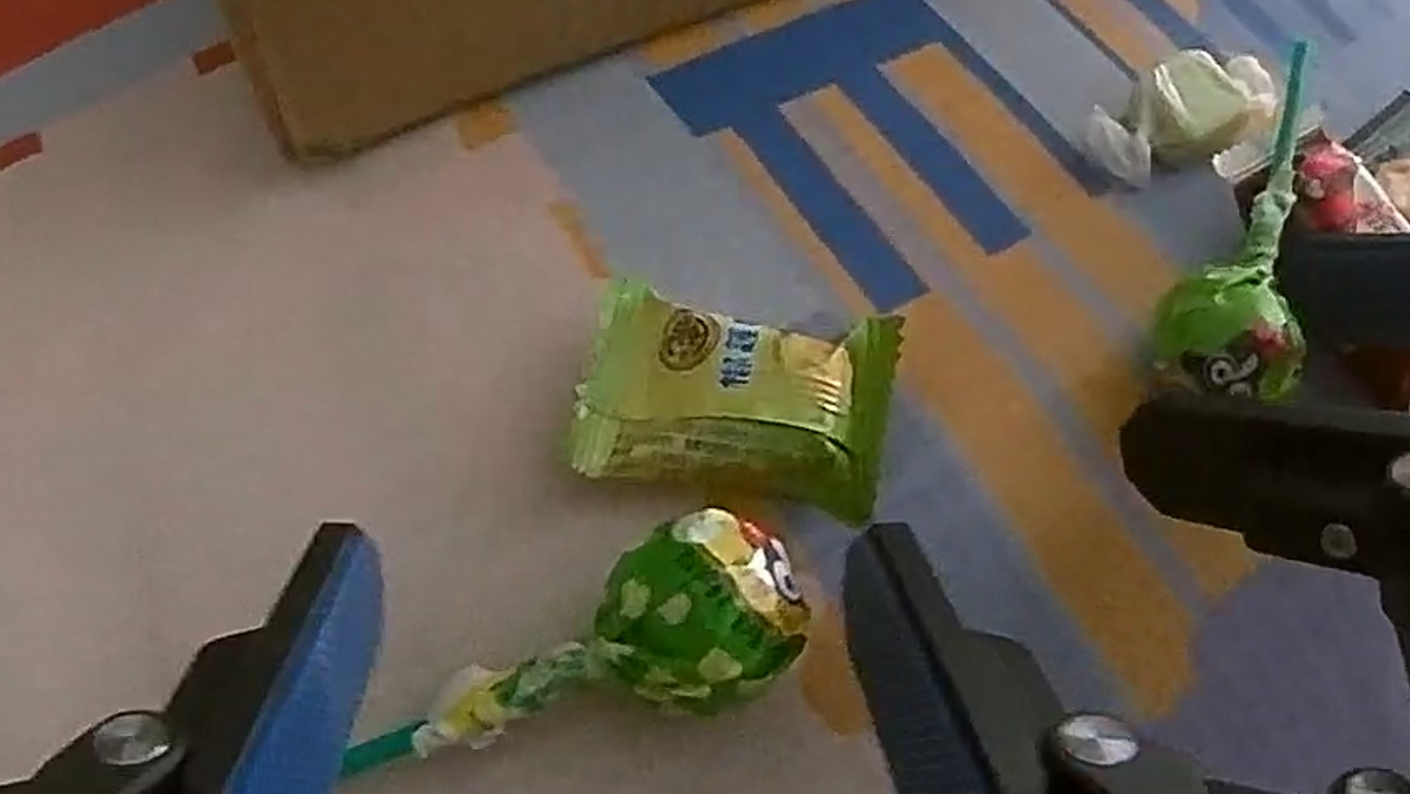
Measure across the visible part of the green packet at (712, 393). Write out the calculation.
True size ≈ 4.3 cm
Edge pixels: (583, 372), (888, 422)
Size in pixels = √((888 − 583)² + (422 − 372)²) = 309 px
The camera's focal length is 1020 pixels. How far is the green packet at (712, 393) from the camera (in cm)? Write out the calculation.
Distance from the camera = focal length × true size ÷ size in pixels = 1020 × 4.3 ÷ 309 = 14.2 cm
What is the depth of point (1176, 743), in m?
0.117
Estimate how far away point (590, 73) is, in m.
0.188
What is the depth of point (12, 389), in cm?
15.5
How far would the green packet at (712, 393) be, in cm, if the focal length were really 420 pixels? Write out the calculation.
Distance from the camera = focal length × true size ÷ size in pixels = 420 × 4.3 ÷ 309 = 5.8 cm
